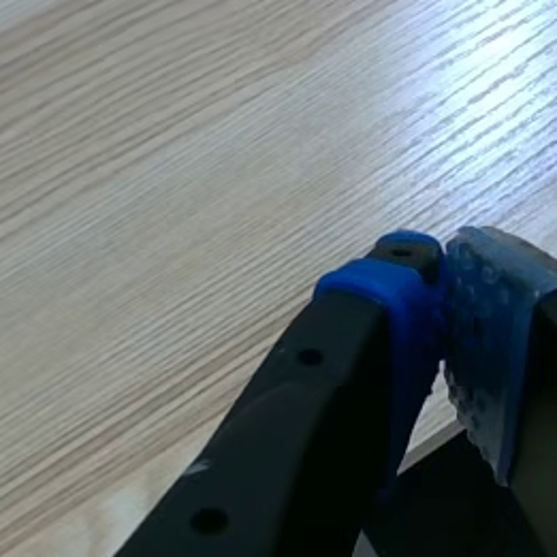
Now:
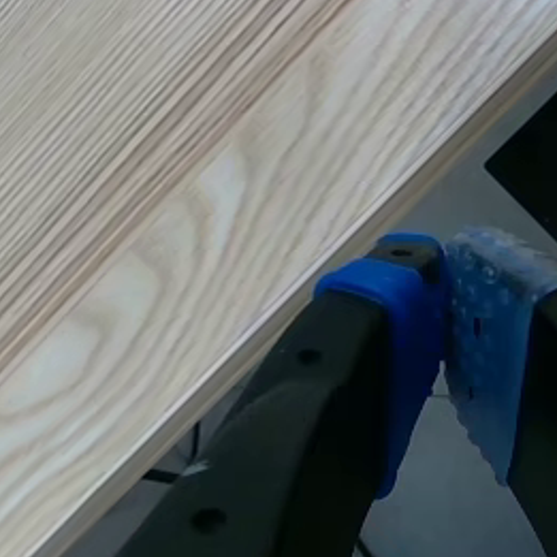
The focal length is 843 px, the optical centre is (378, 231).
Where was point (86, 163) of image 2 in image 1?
[10, 461]
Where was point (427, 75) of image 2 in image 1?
hidden
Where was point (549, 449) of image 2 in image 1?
on the gripper
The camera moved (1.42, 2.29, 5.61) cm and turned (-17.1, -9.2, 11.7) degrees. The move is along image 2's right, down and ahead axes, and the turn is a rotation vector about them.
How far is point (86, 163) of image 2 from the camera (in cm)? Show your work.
In image 1: (10, 461)
Lens distortion: small
Without the rotation = (10, 461) rotated by (17.1, 9.2, -11.7) degrees = (198, 250)
Shift in x = 198 - 86 = 112 px
Pixels from centre = 198 - 378 = -180 px
Depth = (focal length · move right - pixels from centre · move ahead) / shift = (843 · 1.42 - (-180) · 5.61) / 112 = (1197.06 - (-1009.8)) / 112 = 2206.86 / 112 = 19.7 cm
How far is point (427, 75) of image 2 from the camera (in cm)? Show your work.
In image 1: hidden, so can't triangulate
Depth ≈ 17.3 cm
